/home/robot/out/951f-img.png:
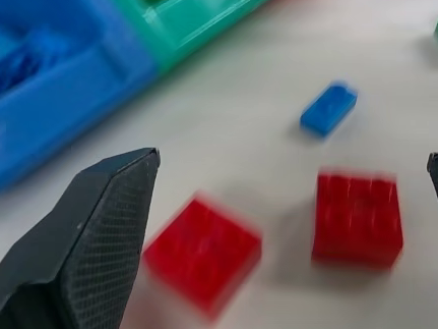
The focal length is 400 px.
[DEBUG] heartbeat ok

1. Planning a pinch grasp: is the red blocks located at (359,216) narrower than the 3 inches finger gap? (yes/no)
Yes
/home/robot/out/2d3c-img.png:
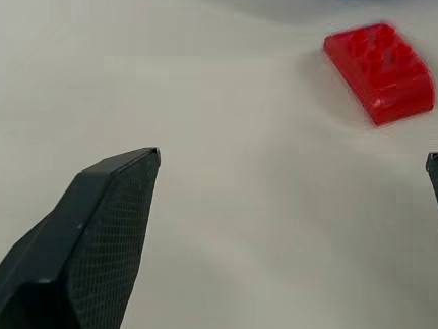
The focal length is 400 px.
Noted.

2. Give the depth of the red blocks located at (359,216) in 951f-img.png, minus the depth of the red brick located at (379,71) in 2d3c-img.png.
-1.1 inches
